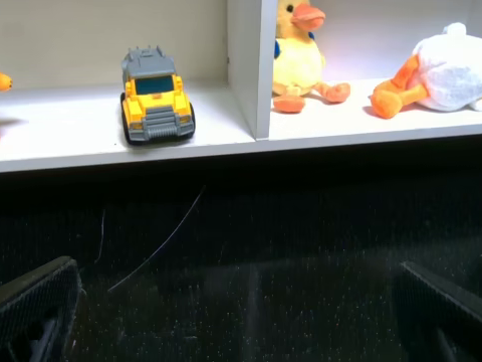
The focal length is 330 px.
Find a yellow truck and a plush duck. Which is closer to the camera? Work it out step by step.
Yellow truck: at (158, 116), depth ≈ 26.8 cm
Plush duck: at (461, 66), depth ≈ 30.5 cm
Depths: 26.8 < 30.5
Closer to the camera: yellow truck
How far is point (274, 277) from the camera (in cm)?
28.3
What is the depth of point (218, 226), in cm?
34.0
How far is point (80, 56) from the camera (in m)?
0.408
